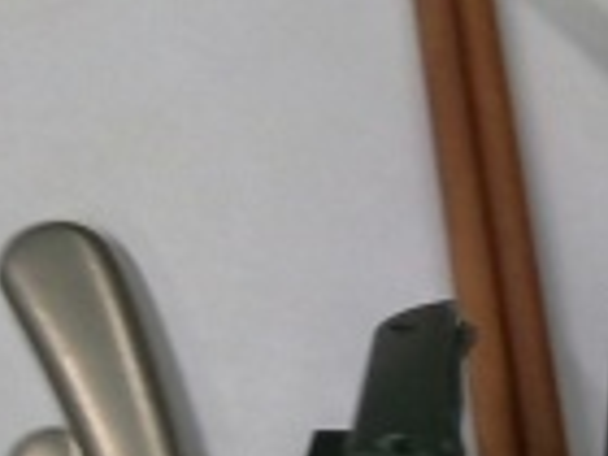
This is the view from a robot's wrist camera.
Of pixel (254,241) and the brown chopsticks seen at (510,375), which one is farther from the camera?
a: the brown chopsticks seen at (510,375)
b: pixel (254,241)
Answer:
b
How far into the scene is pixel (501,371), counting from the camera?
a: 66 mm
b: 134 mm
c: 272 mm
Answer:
b
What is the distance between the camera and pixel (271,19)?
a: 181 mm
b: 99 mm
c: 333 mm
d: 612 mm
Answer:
a
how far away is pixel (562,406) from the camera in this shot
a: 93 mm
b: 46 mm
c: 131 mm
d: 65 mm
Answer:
c
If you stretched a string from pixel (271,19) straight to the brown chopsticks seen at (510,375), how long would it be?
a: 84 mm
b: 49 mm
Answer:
a
